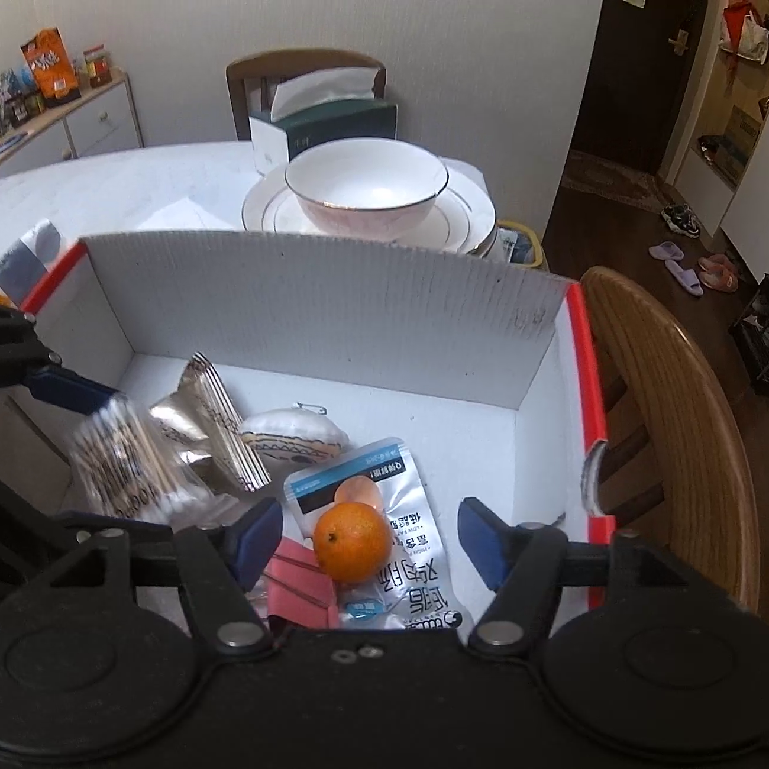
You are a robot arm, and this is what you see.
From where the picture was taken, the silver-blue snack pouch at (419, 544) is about 22 cm away.
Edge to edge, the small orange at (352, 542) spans 4 cm.
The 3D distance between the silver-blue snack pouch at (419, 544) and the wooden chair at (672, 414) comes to 23 cm.
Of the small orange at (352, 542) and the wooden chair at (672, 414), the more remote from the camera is the wooden chair.
